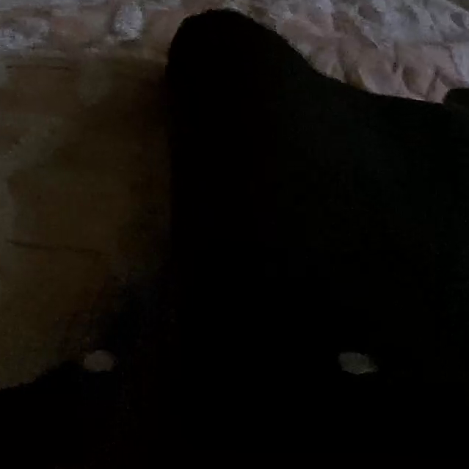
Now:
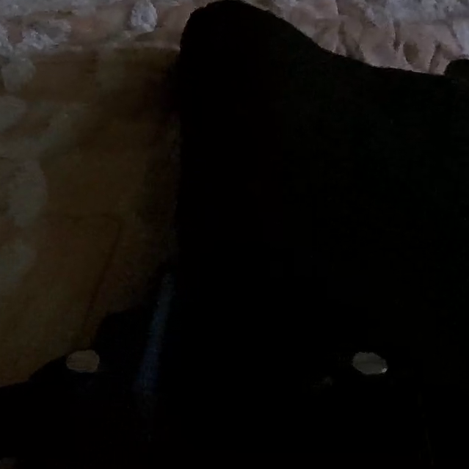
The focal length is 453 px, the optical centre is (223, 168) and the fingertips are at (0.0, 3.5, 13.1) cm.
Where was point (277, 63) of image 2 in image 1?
[275, 85]
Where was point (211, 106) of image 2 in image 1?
[202, 129]
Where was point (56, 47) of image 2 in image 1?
[32, 49]
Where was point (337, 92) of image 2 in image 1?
[337, 116]
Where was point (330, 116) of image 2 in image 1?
[330, 147]
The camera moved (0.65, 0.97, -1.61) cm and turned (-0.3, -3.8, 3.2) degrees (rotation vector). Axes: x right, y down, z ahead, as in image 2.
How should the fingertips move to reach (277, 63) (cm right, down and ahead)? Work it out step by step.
Match in image 1: (275, 85)
Lens distortion: small
Corrected for the turn = (275, 85) rotated by (0.3, 3.8, -3.2) degrees = (301, 78)
Parallax in x = 301 - 277 = 24 px
Pixels from centre = 301 - 223 = 78 px
Depth = (focal length × move right - pixels from centre × move ahead) / parallax = (453 × 0.65 - 78 × (-1.61)) / 24 = (294.45 - (-125.58)) / 24 = 420.03 / 24 = 17.5 cm
Right of the camera = (x - centre x) × depth / focal length = (277 - 223) × 17.5 / 453 = 2.1 cm
Down from the camera = (y - centre y) × depth / focal length = (63 - 168) × 17.5 / 453 = -4.1 cm
From the fingertips = (right, down, depth) - fingertips = (2.1, -4.1, 17.5) - (0.0, 3.5, 13.1) = (2.1, -7.6, 4.4) cm
Is that point where the fingertips would close? no
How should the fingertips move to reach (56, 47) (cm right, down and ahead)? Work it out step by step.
Match in image 1: (32, 49)
Lens distortion: too large to triangulate
Depth by eye ≈ 19.6 cm
Right of the camera ≈ -7.8 cm
Down from the camera ≈ -5.7 cm
From the fingertips = (right, down, depth) - fingertips = (-7.8, -5.7, 19.6) - (0.0, 3.5, 13.1) = (-7.8, -9.2, 6.5) cm
Is that point where the fingertips would close? no
